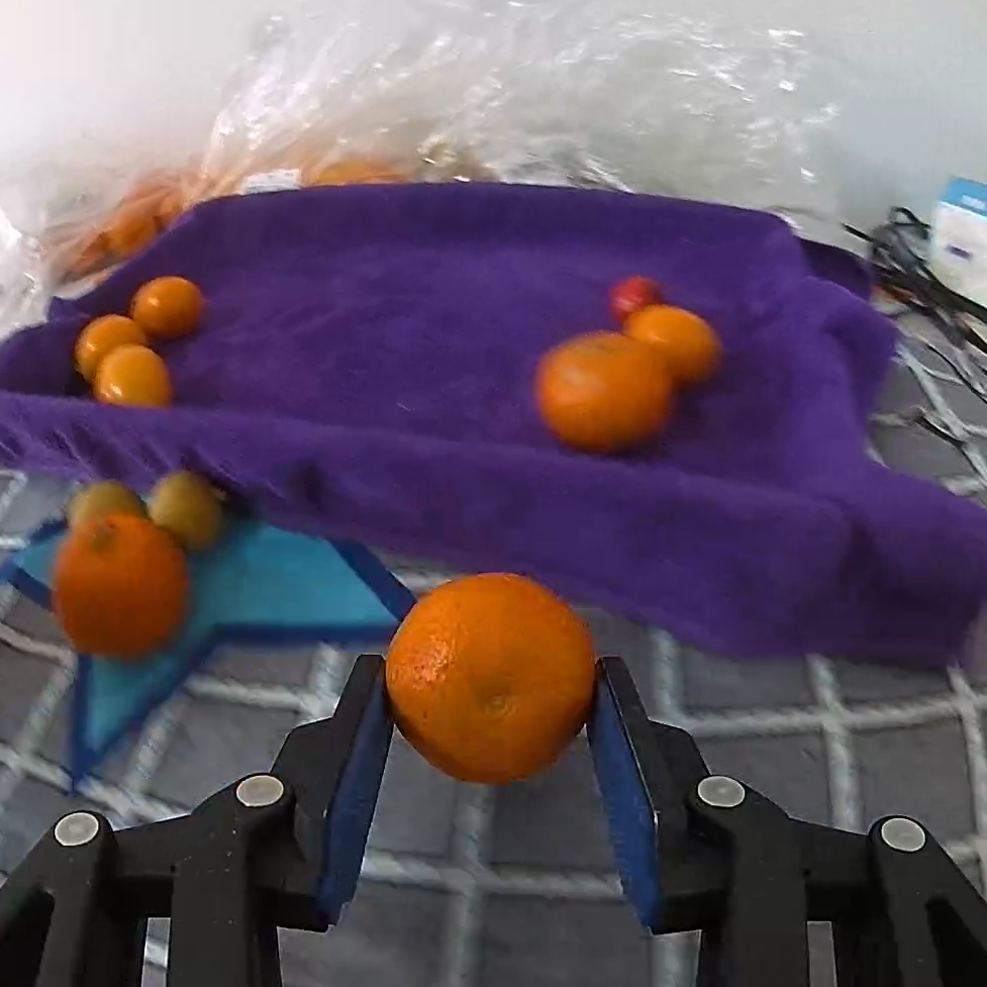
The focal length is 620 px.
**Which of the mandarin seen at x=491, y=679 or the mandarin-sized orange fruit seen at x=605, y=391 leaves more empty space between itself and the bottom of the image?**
the mandarin-sized orange fruit

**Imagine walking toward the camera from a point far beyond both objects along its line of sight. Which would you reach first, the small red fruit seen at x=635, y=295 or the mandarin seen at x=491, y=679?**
the small red fruit

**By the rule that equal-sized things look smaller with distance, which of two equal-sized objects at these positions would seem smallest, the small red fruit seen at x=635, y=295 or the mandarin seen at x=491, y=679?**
the small red fruit

